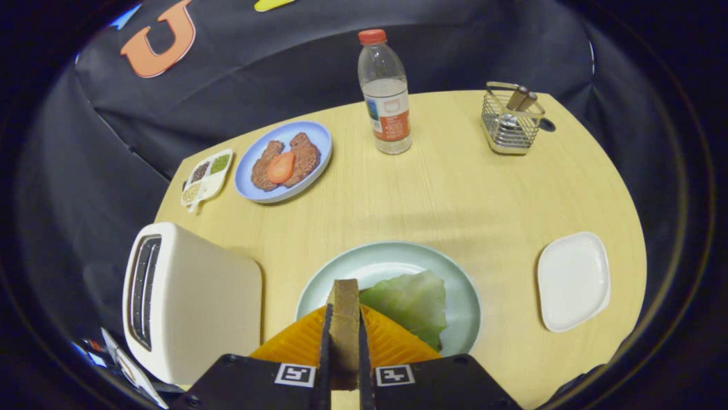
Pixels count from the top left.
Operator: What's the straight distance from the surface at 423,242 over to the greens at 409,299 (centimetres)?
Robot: About 9.6 centimetres
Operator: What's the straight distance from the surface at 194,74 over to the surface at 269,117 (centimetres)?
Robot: About 31.7 centimetres
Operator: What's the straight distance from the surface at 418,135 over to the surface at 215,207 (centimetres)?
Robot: About 43.8 centimetres
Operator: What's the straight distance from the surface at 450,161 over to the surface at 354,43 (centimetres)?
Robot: About 43.4 centimetres
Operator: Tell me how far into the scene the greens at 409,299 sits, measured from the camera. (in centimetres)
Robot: About 21.2 centimetres
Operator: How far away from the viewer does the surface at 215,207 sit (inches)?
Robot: About 15.7 inches
